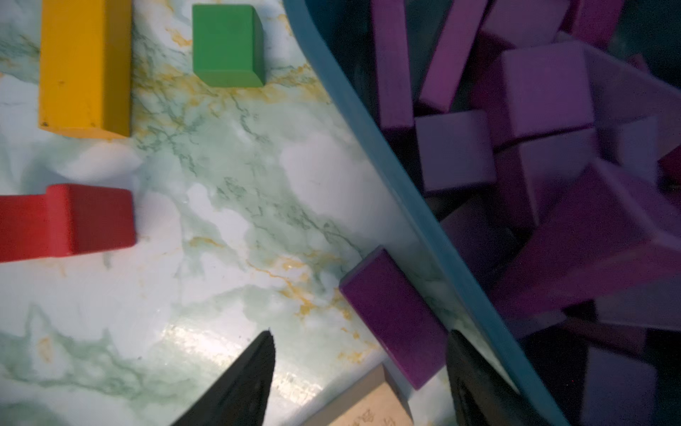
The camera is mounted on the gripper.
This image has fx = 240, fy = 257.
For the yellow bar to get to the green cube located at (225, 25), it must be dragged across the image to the right.
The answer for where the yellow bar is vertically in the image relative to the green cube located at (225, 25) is down.
